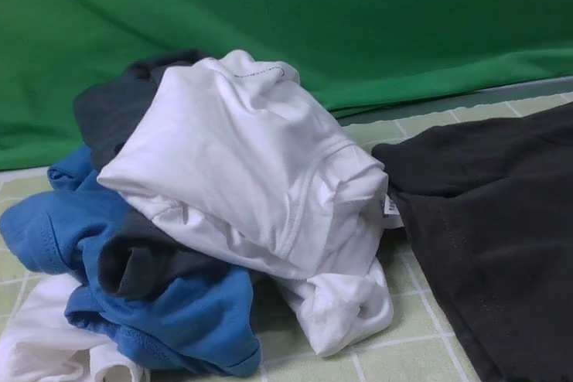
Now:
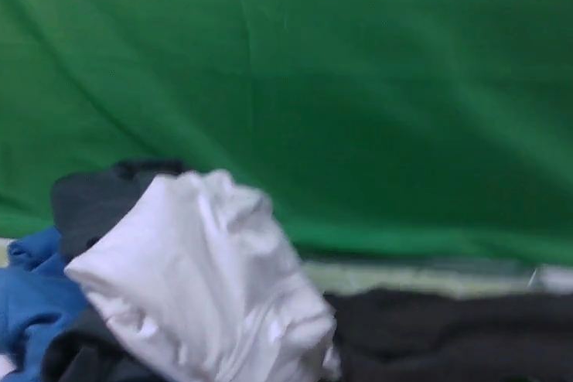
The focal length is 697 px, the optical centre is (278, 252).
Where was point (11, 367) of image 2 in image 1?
[78, 283]
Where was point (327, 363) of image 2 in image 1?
[388, 212]
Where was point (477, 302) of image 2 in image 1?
[535, 121]
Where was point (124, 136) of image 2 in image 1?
[135, 35]
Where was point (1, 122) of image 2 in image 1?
[11, 51]
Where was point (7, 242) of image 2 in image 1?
[47, 168]
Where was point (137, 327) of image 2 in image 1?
[183, 219]
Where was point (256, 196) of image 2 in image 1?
[277, 66]
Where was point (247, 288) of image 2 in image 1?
[286, 158]
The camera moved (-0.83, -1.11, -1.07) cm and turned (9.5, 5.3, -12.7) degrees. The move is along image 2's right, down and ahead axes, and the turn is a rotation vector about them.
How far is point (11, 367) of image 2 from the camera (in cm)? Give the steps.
Same point in image 1: (78, 283)
Lens distortion: small
Without the rotation = (78, 283) rotated by (-9.5, -5.3, 12.7) degrees = (-13, 348)
Shift in x = -13 - 11 = -24 px
Pixels from centre = -13 - 278 = -291 px
Depth = (focal length * move right - pixels from centre * move ahead) / shift = (697 * (-0.83) - (-291) * (-1.07)) / (-24) = (-578.51 - 311.37) / (-24) = -889.88 / (-24) = 37.1 cm
